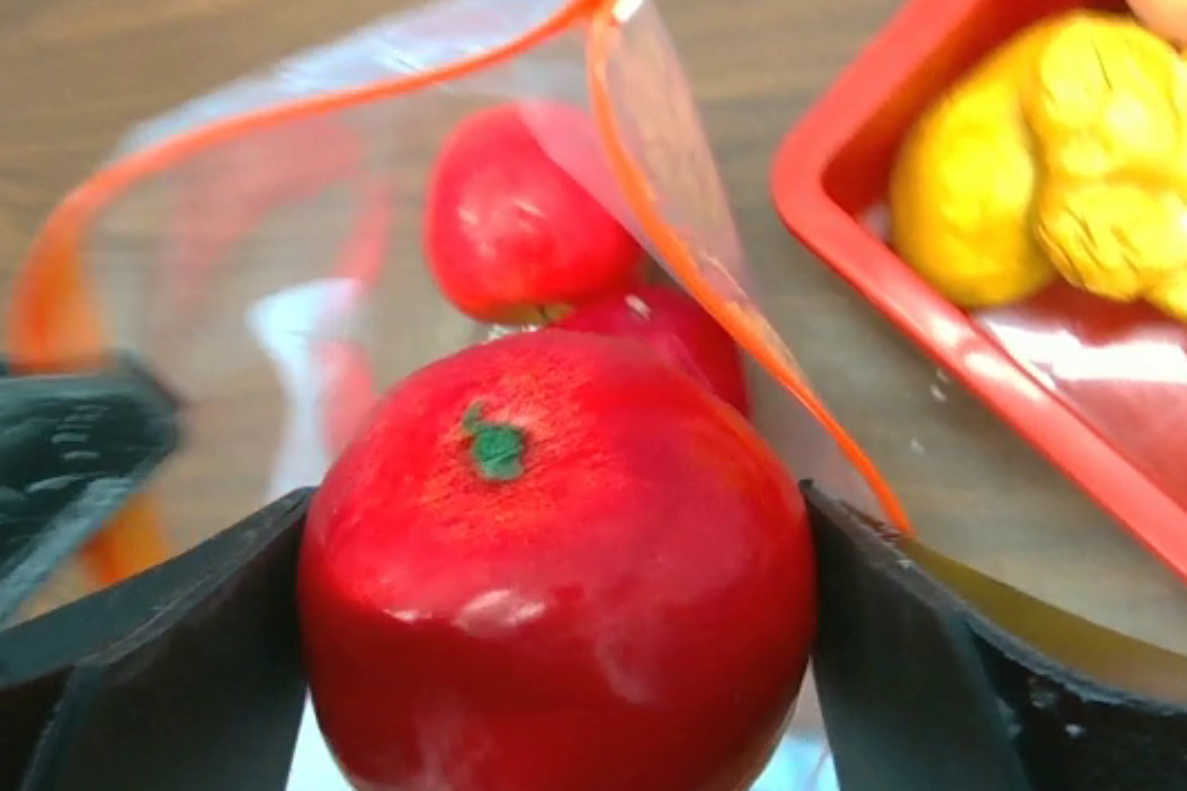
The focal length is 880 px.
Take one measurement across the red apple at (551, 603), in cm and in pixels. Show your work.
True span: about 6.9 cm
Edges: (301, 603), (814, 603)
Span in the image = 814 - 301 = 513 px
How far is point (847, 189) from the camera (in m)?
0.270
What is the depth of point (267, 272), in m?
0.398
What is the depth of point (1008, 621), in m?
0.087
